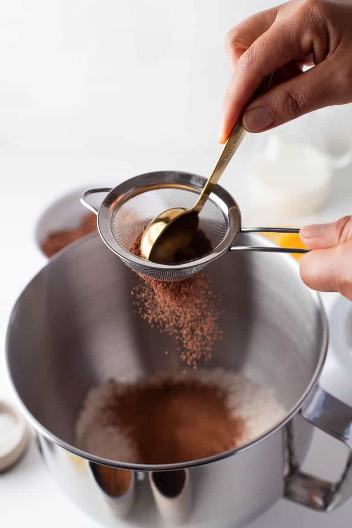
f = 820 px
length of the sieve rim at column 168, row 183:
88 millimetres
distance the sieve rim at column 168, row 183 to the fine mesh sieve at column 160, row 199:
13 millimetres
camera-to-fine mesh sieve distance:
536 millimetres
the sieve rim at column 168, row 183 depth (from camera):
530 millimetres
